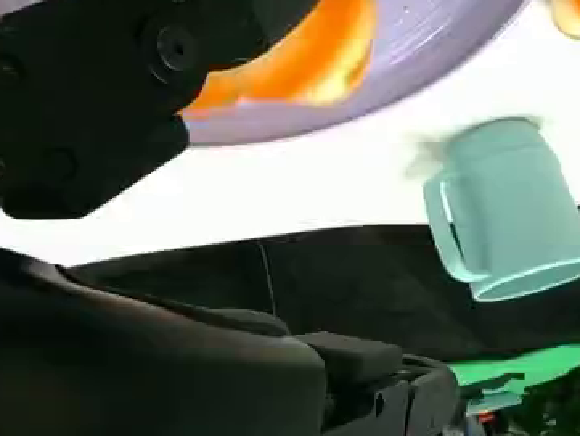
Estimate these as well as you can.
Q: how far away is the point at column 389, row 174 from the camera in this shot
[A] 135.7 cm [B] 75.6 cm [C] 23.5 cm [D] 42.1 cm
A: [D]
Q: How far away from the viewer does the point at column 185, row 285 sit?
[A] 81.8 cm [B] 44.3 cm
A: [A]
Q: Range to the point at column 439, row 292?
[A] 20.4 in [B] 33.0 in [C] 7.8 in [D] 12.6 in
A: [B]
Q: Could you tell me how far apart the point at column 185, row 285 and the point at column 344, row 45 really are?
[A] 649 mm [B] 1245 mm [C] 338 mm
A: [A]
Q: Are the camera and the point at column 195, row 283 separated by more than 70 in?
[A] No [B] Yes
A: [A]
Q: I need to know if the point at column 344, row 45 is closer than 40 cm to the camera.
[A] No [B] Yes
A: [B]
